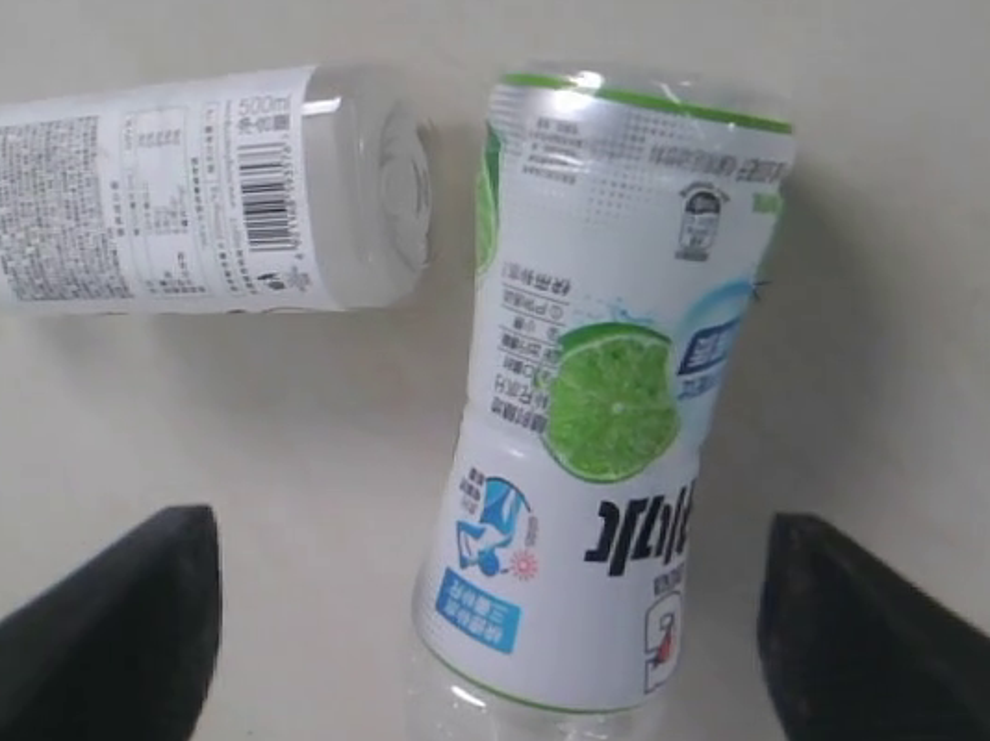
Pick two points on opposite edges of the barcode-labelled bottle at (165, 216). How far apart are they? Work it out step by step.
Actual size ≈ 5.6 cm
Endpoints: (161, 86), (168, 310)
Size in the image = sqrt((168 - 161)^2 + (310 - 86)^2) = 224 px
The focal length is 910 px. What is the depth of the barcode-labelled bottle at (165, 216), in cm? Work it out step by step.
Depth = focal length * actual size / size in the image = 910 * 5.6 / 224 = 22.8 cm
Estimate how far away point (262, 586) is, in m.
0.313
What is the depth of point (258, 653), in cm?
31.8
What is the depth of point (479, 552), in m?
0.210
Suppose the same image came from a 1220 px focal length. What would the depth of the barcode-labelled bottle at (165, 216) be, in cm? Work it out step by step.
Depth = focal length * actual size / size in the image = 1220 * 5.6 / 224 = 30.5 cm
